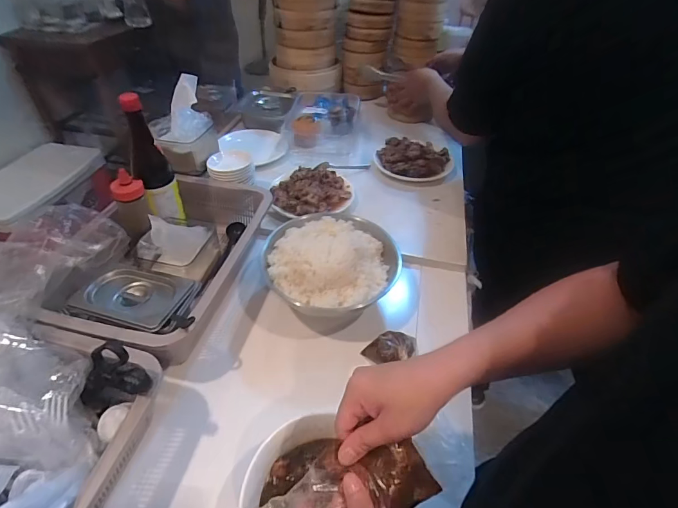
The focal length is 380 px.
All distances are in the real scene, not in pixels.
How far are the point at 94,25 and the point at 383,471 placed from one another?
2.627 metres

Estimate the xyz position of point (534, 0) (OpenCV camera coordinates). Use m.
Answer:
(0.316, -0.413, 0.602)

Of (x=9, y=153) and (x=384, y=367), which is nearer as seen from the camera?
(x=384, y=367)

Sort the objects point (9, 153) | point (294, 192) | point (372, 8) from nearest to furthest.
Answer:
point (294, 192)
point (372, 8)
point (9, 153)

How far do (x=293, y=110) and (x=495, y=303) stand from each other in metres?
0.730

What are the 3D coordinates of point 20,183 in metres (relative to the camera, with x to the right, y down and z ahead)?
(-1.428, -0.317, 1.629)

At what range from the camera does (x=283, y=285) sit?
0.618 m

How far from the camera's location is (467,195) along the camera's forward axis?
1017 millimetres

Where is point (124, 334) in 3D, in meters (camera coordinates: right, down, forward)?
(-0.283, 0.105, 0.496)

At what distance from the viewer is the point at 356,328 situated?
2.112 ft

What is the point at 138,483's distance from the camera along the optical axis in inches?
18.53

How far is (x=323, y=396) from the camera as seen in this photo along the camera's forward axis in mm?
562

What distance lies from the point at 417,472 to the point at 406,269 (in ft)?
1.460

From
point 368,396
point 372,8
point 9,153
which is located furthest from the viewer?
point 9,153

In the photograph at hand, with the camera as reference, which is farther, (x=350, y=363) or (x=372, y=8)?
(x=372, y=8)

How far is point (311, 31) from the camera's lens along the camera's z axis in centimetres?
113.5

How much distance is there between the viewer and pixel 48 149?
5.801 ft

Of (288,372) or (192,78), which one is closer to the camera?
(288,372)

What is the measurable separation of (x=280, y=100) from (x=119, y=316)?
32.92 inches

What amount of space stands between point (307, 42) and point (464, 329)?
3.161 feet

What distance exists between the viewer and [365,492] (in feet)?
1.099

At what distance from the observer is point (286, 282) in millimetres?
617

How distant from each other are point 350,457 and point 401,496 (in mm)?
50
